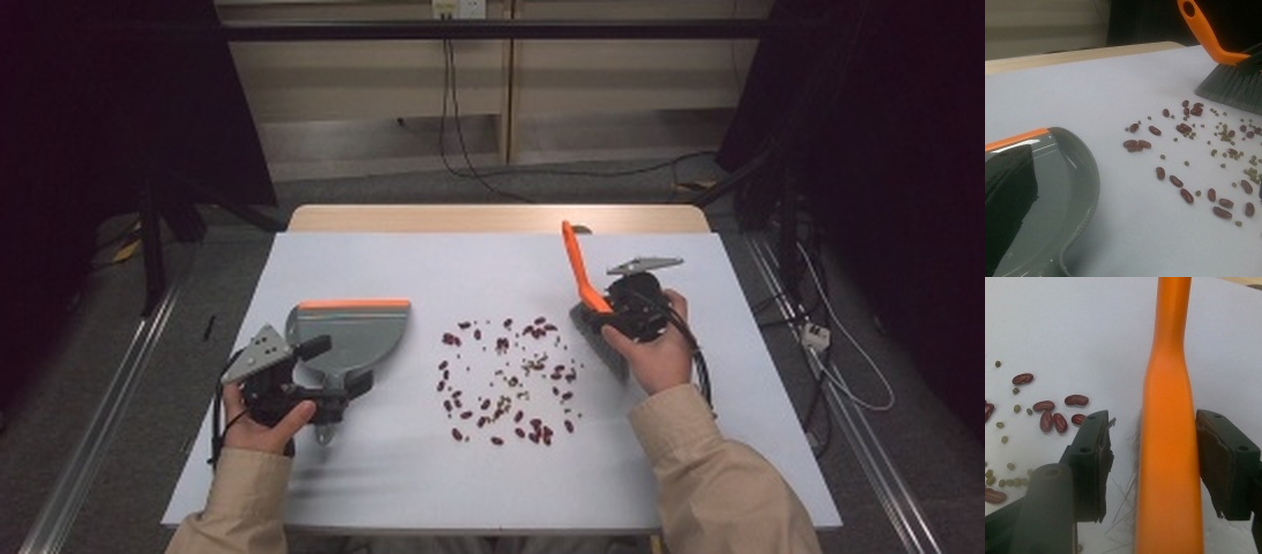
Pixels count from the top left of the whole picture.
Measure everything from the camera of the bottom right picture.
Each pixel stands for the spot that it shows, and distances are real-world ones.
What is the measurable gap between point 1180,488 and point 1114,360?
0.477 feet

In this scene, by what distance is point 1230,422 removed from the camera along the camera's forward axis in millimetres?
88

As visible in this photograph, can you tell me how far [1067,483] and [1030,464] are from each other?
0.111 m

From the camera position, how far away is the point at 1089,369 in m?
0.203

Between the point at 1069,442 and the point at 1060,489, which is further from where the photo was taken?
the point at 1069,442

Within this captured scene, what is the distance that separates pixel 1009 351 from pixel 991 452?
0.093 m

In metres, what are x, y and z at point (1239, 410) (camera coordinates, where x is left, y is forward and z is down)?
(-0.084, 0.178, -0.004)

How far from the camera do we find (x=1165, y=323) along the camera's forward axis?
0.094m

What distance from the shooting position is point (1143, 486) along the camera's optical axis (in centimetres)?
8.1

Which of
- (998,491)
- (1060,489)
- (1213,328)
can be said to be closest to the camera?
(1060,489)

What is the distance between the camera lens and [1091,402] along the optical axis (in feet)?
0.614

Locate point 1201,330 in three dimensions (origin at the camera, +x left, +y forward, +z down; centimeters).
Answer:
(-6.9, 21.9, -7.5)

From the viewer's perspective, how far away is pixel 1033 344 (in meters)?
0.219

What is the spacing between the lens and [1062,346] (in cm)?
21.6

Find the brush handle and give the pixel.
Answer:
(1169,420)

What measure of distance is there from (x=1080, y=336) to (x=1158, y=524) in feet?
0.608

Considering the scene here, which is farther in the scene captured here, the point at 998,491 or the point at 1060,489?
the point at 998,491

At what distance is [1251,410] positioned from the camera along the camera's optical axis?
17.8 centimetres
